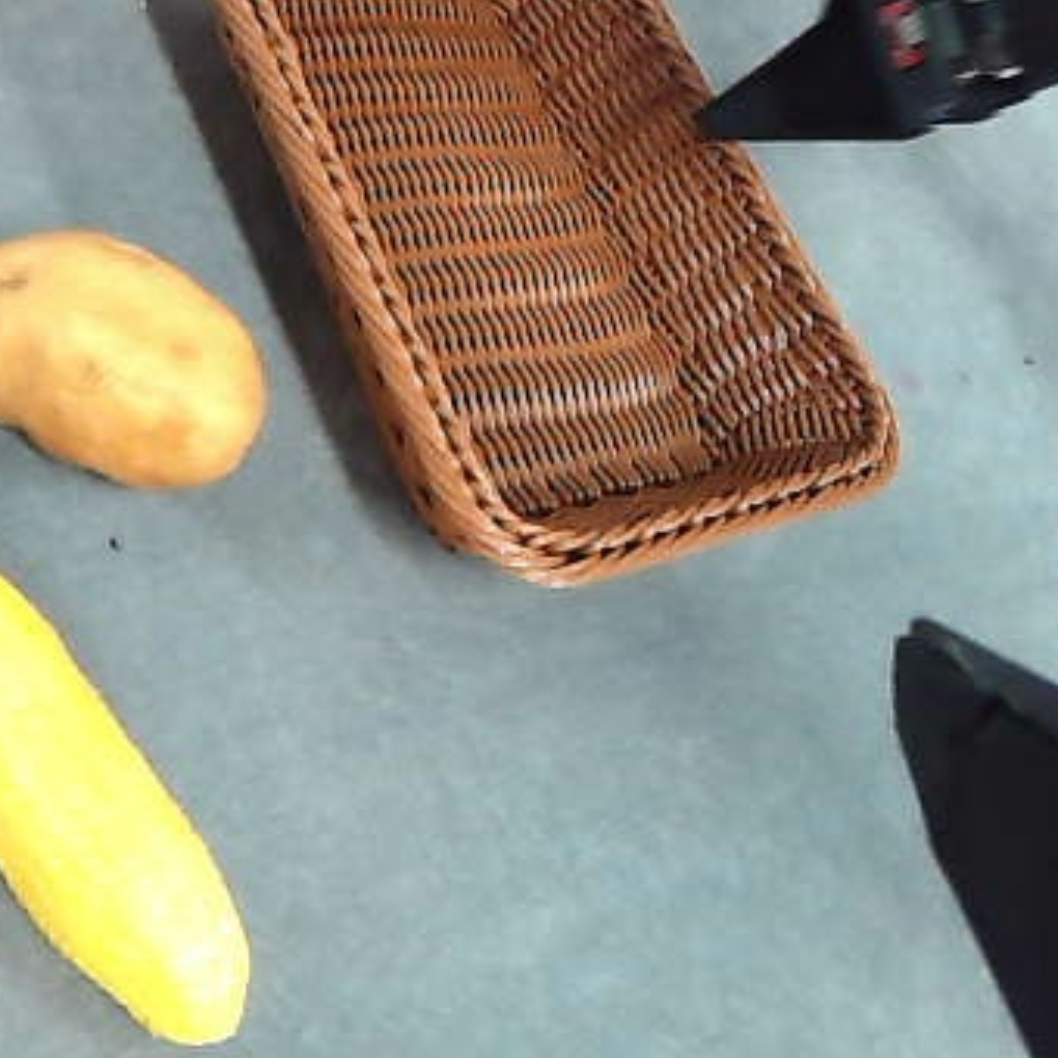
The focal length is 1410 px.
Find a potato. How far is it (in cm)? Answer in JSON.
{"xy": [79, 340], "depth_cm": 37.4}
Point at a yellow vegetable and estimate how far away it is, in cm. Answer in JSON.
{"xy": [101, 854], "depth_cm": 32.4}
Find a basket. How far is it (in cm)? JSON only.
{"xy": [620, 378], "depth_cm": 53.2}
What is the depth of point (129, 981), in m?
0.325
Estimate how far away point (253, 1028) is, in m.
0.358
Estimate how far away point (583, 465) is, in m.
0.501
